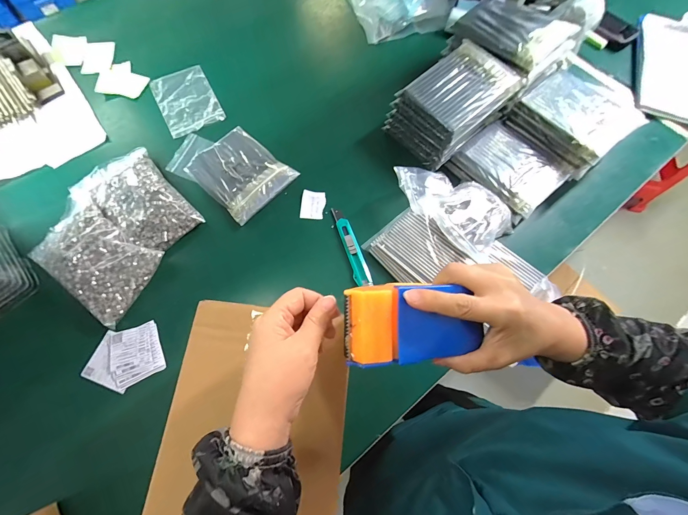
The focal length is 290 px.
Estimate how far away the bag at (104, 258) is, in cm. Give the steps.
Edges: (50, 229), (139, 296)
Physical span ≈ 19.4 cm
Span in pixels = √((139 - 50)² + (296 - 229)²) = 111 px
Depth = focal length · physical span / span in pixels = 290 · 19.4 / 111 = 50.7 cm
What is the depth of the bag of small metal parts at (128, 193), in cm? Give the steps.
Edges: (96, 167), (167, 250)
Physical span ≈ 20.5 cm
Span in pixels = √((167 - 96)² + (250 - 167)²) = 109 px
Depth = focal length · physical span / span in pixels = 290 · 20.5 / 109 = 54.5 cm
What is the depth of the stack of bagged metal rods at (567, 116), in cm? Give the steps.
Edges: (503, 119), (648, 121)
Physical span ≈ 26.7 cm
Span in pixels = √((648 - 503)² + (121 - 119)²) = 145 px
Depth = focal length · physical span / span in pixels = 290 · 26.7 / 145 = 53.4 cm
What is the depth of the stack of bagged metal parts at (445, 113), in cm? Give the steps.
Edges: (400, 144), (500, 60)
Physical span ≈ 25.6 cm
Span in pixels = √((500 - 400)² + (144 - 60)²) = 131 px
Depth = focal length · physical span / span in pixels = 290 · 25.6 / 131 = 56.7 cm
